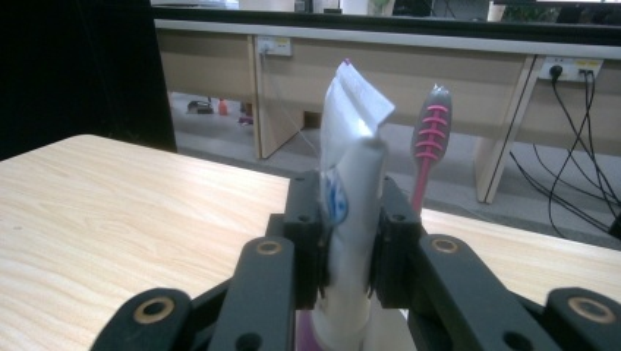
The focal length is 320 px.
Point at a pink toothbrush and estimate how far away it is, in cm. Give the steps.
Position in the image: (428, 138)
Opposite edges: (412, 143), (444, 152)
Size in the image = sqrt((444 - 412)**2 + (152 - 143)**2) = 33 px
Physical size ~ 1.2 cm
Distance from the camera = focal length * physical size / size in the image = 320 * 1.2 / 33 = 11.6 cm
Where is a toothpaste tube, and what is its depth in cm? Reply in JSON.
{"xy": [352, 182], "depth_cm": 7.1}
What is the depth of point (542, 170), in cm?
180.4
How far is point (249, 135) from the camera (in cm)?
218.6
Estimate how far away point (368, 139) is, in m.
0.067
